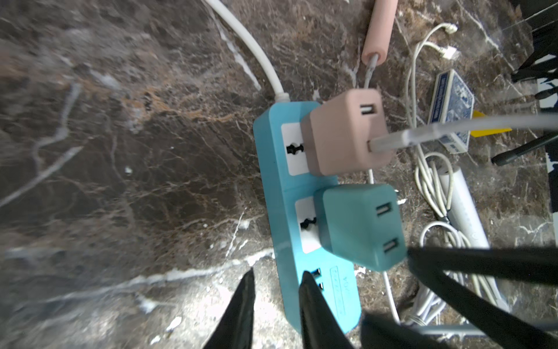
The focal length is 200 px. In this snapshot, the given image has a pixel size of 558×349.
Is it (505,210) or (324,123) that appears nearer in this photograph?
(324,123)

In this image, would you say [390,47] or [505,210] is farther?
[505,210]

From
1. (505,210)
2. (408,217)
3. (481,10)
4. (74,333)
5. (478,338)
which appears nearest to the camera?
(74,333)

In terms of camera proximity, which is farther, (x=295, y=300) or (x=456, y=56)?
(x=456, y=56)

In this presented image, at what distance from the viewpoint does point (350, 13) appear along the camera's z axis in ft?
0.72

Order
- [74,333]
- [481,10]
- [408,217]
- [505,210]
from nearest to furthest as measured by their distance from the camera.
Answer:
1. [74,333]
2. [408,217]
3. [505,210]
4. [481,10]

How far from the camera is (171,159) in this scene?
0.13m

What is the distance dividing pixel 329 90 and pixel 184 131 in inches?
5.47

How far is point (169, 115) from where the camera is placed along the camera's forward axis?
13.1 cm

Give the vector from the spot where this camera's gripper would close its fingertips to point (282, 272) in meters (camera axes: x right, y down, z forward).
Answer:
(0.006, 0.020, 0.049)

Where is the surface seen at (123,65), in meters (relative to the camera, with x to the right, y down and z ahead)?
(-0.094, -0.060, 0.122)

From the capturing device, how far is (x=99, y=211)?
0.11 meters

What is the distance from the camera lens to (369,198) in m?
0.10

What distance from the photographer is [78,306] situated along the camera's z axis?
0.10 m

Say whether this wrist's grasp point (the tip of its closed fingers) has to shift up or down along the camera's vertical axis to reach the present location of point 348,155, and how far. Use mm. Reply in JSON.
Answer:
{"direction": "up", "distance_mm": 57}

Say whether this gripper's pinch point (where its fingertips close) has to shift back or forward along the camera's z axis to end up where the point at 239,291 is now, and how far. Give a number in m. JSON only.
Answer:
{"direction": "back", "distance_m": 0.017}

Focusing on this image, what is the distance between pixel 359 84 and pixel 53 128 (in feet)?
0.81

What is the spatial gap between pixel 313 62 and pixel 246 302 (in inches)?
7.46

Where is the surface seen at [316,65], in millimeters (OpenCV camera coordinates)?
(41, -94, 189)

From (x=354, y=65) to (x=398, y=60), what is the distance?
0.08 metres

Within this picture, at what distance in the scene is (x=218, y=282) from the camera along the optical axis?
0.440 feet

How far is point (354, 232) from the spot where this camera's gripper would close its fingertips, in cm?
4.9

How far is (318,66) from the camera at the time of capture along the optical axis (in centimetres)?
19.1

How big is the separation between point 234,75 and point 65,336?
0.576ft

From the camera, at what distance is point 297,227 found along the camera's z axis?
0.426 ft

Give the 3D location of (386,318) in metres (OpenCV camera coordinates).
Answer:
(0.041, 0.051, 0.072)

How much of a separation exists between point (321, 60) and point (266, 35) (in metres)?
0.06
